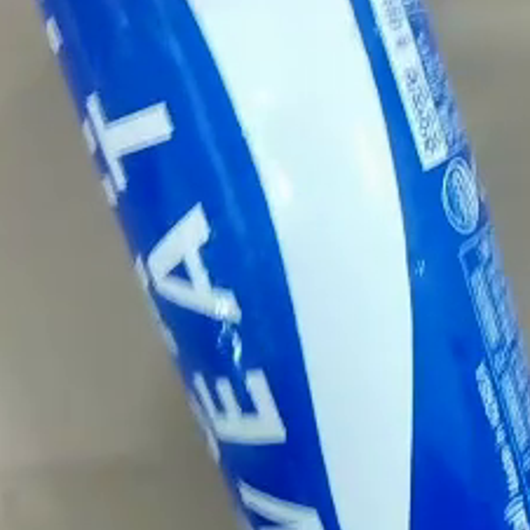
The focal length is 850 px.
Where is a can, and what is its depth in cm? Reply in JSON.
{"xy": [306, 289], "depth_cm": 10.0}
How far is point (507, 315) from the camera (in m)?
0.112
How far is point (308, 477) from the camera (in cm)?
10.9
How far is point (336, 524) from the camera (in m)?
0.111
